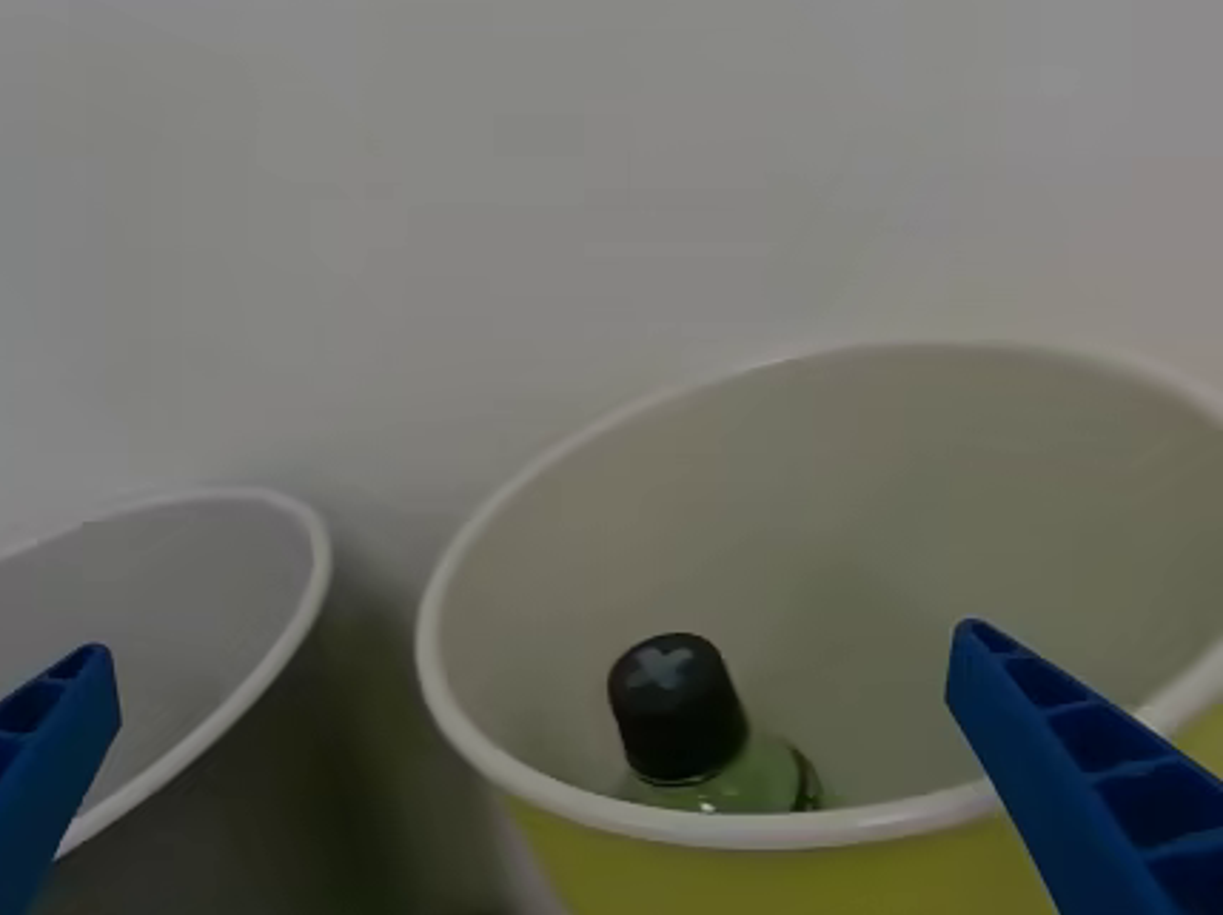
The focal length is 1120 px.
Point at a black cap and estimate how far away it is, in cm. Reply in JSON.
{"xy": [679, 702], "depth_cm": 26.4}
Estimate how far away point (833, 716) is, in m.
0.388
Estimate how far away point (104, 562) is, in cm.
42.4
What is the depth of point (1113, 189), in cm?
33.2
